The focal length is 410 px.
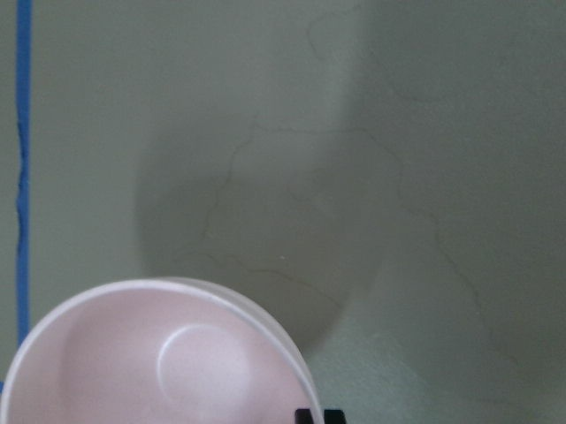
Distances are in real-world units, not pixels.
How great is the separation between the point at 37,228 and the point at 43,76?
0.086 m

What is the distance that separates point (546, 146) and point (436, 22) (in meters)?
0.064

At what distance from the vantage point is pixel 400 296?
0.604 ft

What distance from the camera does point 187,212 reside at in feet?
0.679

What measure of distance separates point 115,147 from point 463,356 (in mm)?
195

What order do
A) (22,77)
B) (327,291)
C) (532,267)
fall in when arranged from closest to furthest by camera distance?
(532,267) < (327,291) < (22,77)

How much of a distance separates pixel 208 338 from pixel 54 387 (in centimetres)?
6.6

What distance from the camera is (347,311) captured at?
7.59 inches

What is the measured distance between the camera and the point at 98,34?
0.201m

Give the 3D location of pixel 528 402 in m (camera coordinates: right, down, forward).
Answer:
(0.107, 0.083, 0.177)

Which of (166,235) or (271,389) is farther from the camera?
(166,235)

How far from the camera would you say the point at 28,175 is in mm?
232

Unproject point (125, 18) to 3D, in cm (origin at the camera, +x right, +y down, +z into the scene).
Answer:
(-7.5, -9.3, 19.5)

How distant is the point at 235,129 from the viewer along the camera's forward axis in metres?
0.191

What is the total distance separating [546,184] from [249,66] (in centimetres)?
13.2

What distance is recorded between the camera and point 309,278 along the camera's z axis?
0.195 metres

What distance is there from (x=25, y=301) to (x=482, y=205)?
0.262 m

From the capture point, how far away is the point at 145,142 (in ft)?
0.676

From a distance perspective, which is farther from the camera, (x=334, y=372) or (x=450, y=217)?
(x=334, y=372)

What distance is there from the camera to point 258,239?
0.199 metres

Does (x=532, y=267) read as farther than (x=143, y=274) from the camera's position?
No

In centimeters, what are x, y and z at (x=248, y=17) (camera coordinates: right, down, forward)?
(-1.5, -8.5, 17.9)

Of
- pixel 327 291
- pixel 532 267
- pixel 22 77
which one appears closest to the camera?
pixel 532 267
